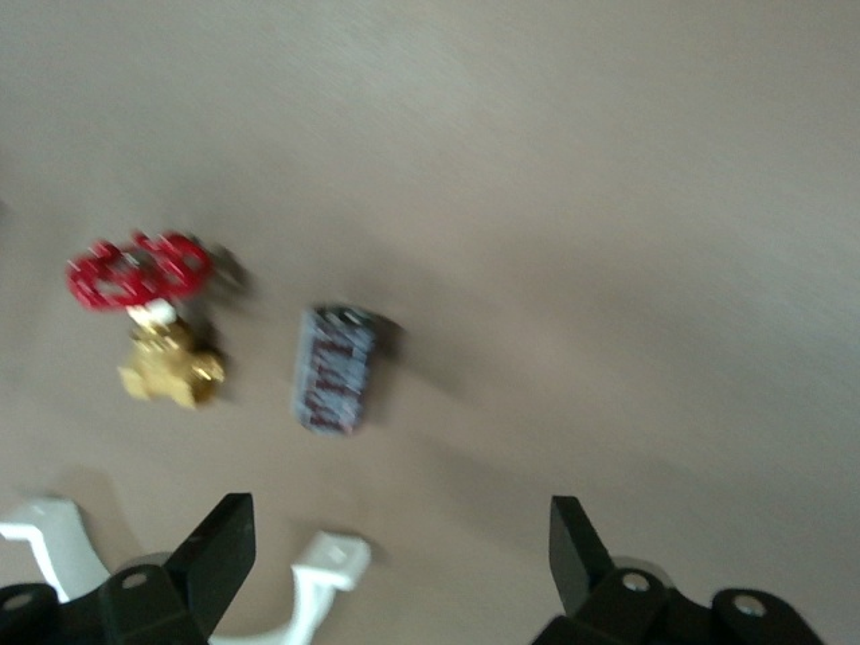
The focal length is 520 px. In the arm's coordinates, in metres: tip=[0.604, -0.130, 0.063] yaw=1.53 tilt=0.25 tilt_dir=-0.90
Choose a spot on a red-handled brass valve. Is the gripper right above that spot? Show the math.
Red-handled brass valve: at (143, 316)
Spot straight below the gripper: (440, 431)
Error right in the image ≈ -0.118 m
Error up in the image ≈ 0.054 m
Image right, in the arm's axes = (cos(yaw), sin(yaw)) = (cos(1.53), sin(1.53)) = (0.041, 0.999)
Image up, in the arm's axes = (-sin(yaw), cos(yaw)) = (-0.999, 0.041)
Move = error right * image right + error up * image up = -0.118 * (0.041, 0.999) + 0.054 * (-0.999, 0.041) = (-0.059, -0.116) m
New position = tip + move = (0.604, -0.130) + (-0.059, -0.116) = (0.545, -0.246) m
Length of the move = sqrt((-0.059)^2 + (-0.116)^2) = 0.130 m
Lined up (within 0.02 m)? 0.130 >= 0.02, so no
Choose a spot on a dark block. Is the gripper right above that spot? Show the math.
Dark block: at (333, 366)
Spot straight below the gripper: (440, 431)
Error right in the image ≈ -0.037 m
Error up in the image ≈ 0.038 m
Image right, in the arm's axes = (cos(yaw), sin(yaw)) = (cos(1.53), sin(1.53)) = (0.041, 0.999)
Image up, in the arm's axes = (-sin(yaw), cos(yaw)) = (-0.999, 0.041)
Move = error right * image right + error up * image up = -0.037 * (0.041, 0.999) + 0.038 * (-0.999, 0.041) = (-0.039, -0.035) m
New position = tip + move = (0.604, -0.130) + (-0.039, -0.035) = (0.565, -0.165) m
Length of the move = sqrt((-0.039)^2 + (-0.035)^2) = 0.052 m
Lined up (within 0.02 m)? 0.052 >= 0.02, so no
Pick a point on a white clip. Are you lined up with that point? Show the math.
White clip: at (316, 578)
Spot straight below the gripper: (440, 431)
Error right in the image ≈ -0.053 m
Error up in the image ≈ -0.065 m
Image right, in the arm's axes = (cos(yaw), sin(yaw)) = (cos(1.53), sin(1.53)) = (0.041, 0.999)
Image up, in the arm's axes = (-sin(yaw), cos(yaw)) = (-0.999, 0.041)
Move = error right * image right + error up * image up = -0.053 * (0.041, 0.999) + (-0.065) * (-0.999, 0.041) = (0.063, -0.056) m
New position = tip + move = (0.604, -0.130) + (0.063, -0.056) = (0.667, -0.186) m
Length of the move = sqrt(0.063^2 + (-0.056)^2) = 0.084 m
Lined up (within 0.02 m)? 0.084 >= 0.02, so no
